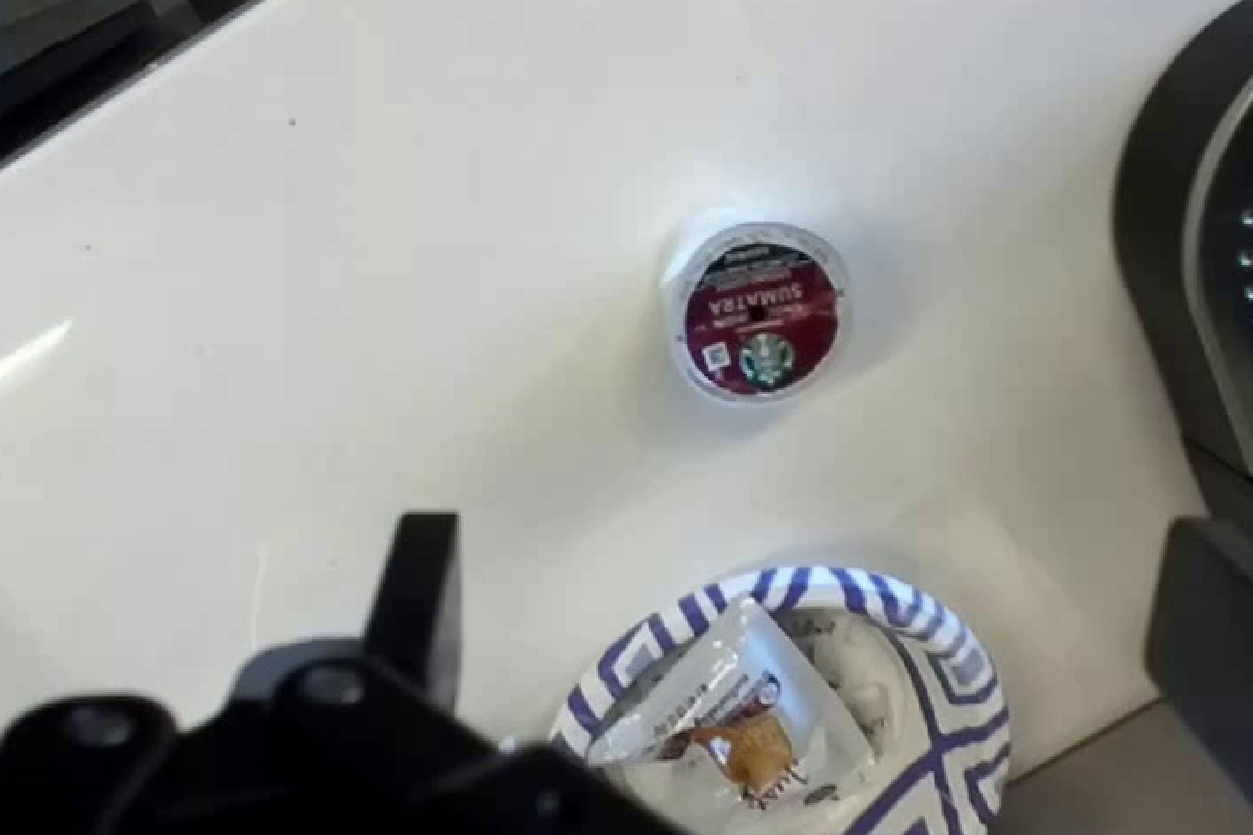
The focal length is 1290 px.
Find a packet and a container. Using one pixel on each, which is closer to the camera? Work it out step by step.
Packet: pixel (738, 714), depth ≈ 38.7 cm
Container: pixel (756, 311), depth ≈ 33.1 cm
Compare the depths: 33.1 < 38.7
Closer: container
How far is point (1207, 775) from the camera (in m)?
0.42
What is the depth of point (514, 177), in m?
0.35
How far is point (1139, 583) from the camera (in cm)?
43.8
